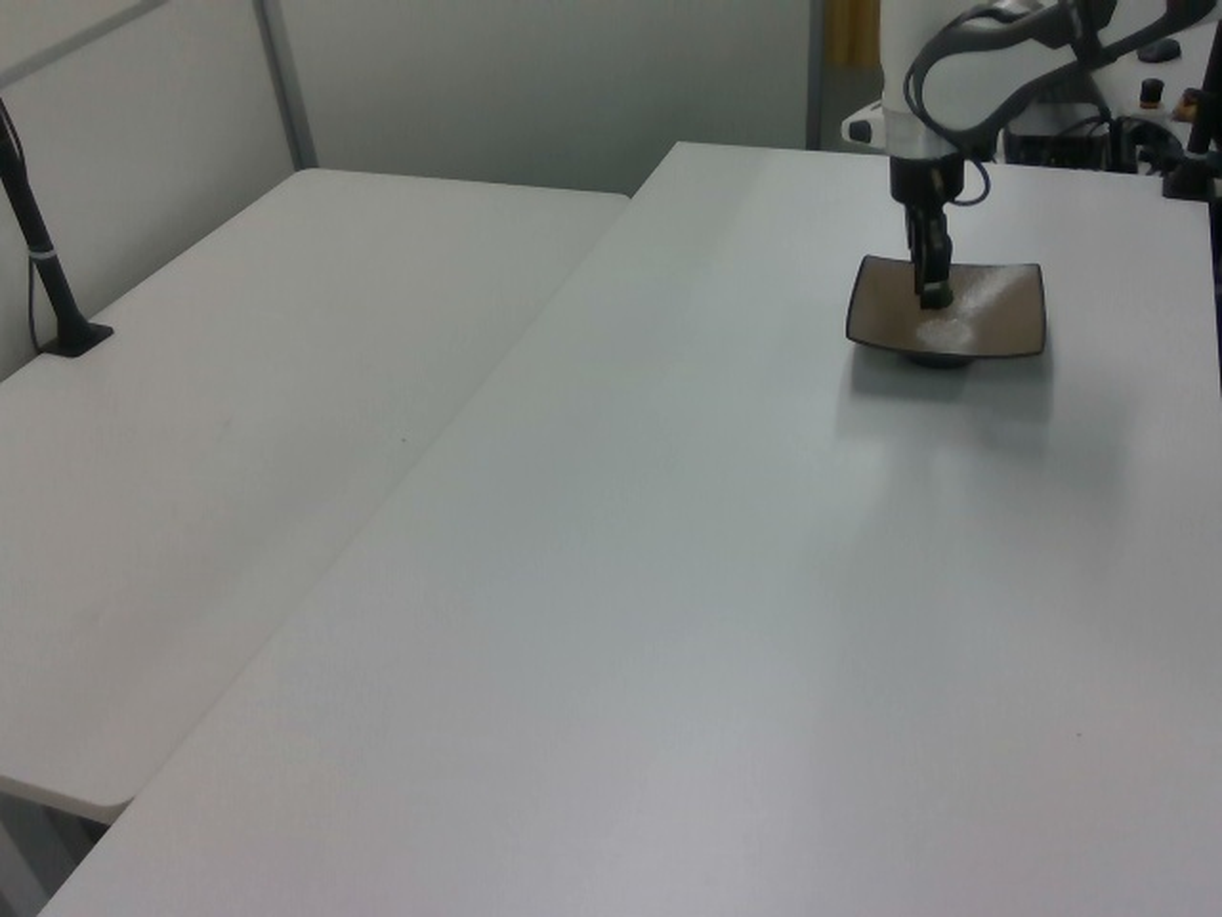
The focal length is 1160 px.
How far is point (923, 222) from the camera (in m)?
1.23
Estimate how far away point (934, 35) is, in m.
1.10
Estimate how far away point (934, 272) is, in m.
1.25
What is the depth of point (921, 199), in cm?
121.0
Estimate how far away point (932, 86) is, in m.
1.03
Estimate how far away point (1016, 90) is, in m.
1.00
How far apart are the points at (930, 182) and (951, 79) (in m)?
0.19
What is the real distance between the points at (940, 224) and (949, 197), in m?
0.03
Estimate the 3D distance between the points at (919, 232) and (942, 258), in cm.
4.3
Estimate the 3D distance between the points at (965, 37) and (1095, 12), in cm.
11.0
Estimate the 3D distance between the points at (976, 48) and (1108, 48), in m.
0.11
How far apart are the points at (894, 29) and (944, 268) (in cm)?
25.4
